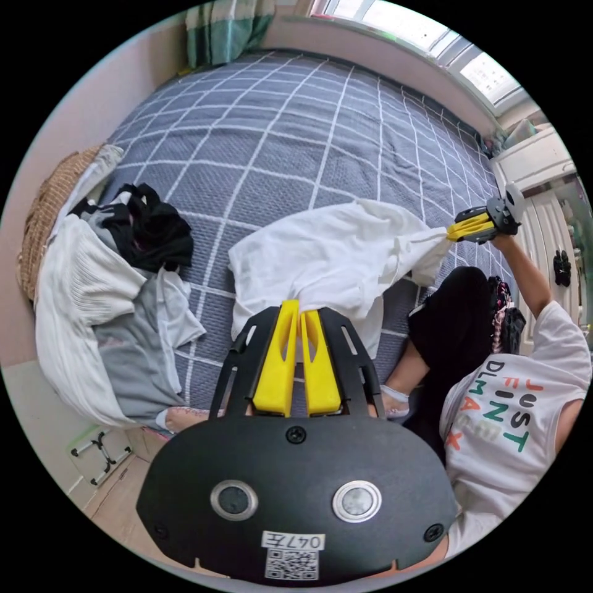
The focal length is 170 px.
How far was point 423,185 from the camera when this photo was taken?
1.588ft

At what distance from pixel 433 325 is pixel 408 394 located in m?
0.21

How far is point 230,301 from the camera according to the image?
37.7cm

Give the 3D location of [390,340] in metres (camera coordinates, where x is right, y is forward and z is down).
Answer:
(0.266, 0.456, 0.115)

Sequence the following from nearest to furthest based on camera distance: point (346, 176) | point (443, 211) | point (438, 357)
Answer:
point (438, 357)
point (346, 176)
point (443, 211)

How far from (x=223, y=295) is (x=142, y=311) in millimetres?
191

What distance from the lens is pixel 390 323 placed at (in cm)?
45.4

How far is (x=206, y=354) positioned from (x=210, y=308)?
0.11 m

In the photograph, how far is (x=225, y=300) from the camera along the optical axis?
374mm

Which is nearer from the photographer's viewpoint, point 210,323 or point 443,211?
point 210,323

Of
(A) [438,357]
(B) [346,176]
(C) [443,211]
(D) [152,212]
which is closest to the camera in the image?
(D) [152,212]

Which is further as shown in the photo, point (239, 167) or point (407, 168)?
point (407, 168)

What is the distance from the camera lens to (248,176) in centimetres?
37.7

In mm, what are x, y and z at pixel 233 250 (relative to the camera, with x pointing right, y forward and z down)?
(-139, 351, -109)

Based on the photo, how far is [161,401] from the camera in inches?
11.85

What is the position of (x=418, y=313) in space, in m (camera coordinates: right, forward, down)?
(0.359, 0.446, 0.038)

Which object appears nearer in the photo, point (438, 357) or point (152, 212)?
point (152, 212)

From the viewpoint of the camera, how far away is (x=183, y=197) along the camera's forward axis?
1.145 ft

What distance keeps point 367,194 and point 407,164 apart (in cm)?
31.7

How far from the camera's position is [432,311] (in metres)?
0.40

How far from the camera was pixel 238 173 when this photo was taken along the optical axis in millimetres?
373

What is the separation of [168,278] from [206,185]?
26.3 centimetres

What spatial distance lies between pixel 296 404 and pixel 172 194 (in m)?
0.65
